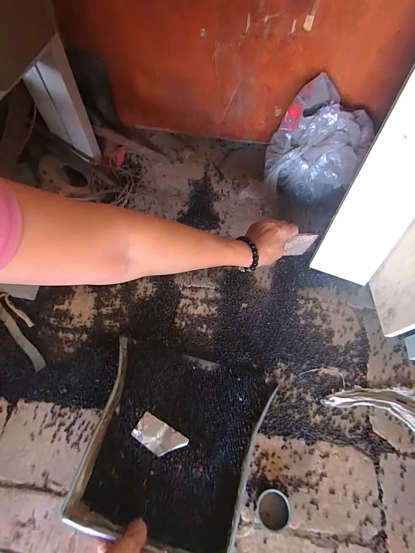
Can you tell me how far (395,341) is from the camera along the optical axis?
1.540ft

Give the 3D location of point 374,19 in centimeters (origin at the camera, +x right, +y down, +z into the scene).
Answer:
(28.4, -43.8, 44.3)

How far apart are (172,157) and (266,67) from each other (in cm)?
27.9

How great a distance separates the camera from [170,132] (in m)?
0.691

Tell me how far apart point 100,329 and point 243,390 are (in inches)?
10.82

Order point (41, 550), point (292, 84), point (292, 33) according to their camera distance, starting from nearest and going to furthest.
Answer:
1. point (41, 550)
2. point (292, 33)
3. point (292, 84)

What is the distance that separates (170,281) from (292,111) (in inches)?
15.53

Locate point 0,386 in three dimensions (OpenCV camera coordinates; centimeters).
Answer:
(-33.1, 17.6, 41.7)

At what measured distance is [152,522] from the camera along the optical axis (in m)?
0.343

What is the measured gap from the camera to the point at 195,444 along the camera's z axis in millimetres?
376

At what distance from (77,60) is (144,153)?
21.3 centimetres

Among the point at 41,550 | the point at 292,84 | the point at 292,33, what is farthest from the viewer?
the point at 292,84

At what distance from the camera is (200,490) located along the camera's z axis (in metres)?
0.355

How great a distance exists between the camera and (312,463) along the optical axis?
0.396 metres

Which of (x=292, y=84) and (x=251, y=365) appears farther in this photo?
(x=292, y=84)

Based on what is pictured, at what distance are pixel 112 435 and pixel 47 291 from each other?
0.927 feet

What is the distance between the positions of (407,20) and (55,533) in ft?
3.130

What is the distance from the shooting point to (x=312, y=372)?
451 millimetres

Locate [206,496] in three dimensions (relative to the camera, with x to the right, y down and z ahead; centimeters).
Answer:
(-0.1, 29.9, 35.3)

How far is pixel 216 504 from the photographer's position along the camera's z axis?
351 millimetres

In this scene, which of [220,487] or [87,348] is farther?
[87,348]

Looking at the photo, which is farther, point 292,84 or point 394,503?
point 292,84

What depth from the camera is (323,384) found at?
1.455 ft
